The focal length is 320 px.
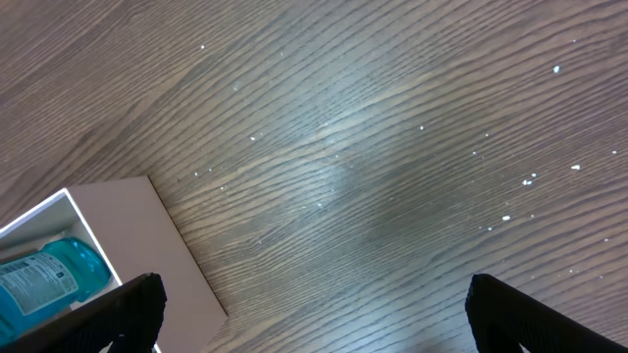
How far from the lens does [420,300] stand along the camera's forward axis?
322 mm

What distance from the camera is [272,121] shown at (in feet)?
1.080

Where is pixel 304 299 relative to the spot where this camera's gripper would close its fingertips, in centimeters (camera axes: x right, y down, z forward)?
(-0.7, 9.9, 24.8)

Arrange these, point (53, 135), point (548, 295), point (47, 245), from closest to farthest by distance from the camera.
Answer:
point (548, 295), point (47, 245), point (53, 135)

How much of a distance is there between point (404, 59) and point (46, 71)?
0.404 metres

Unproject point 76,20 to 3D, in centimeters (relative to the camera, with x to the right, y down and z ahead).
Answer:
(-26.5, -17.5, 35.5)

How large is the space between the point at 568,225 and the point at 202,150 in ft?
1.206

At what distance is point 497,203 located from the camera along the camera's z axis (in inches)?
11.83

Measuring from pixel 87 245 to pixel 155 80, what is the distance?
0.704 feet

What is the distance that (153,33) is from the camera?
341mm

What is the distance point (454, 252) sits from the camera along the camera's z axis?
1.022 ft

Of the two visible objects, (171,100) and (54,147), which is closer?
(171,100)

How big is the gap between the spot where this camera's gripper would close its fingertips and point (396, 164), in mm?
238

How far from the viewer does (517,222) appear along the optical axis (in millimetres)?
299

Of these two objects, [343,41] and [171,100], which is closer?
[343,41]

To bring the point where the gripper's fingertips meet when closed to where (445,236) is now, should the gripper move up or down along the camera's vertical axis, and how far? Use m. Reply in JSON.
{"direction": "down", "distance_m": 0.026}

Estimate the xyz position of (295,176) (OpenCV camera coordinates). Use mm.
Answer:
(-16, 2, 331)

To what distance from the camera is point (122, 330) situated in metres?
0.077

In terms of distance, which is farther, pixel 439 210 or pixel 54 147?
pixel 54 147

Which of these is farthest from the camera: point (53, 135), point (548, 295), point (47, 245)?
point (53, 135)

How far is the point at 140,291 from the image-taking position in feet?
0.277

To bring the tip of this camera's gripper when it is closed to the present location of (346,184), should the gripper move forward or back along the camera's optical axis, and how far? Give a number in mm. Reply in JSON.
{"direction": "forward", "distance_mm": 228}

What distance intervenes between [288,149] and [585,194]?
0.917ft

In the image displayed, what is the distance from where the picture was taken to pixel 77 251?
36.2 cm

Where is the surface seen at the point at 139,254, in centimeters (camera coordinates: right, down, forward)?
(-16.0, 7.4, 29.6)

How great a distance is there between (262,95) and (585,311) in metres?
0.374

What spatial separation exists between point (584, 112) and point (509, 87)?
0.067 metres
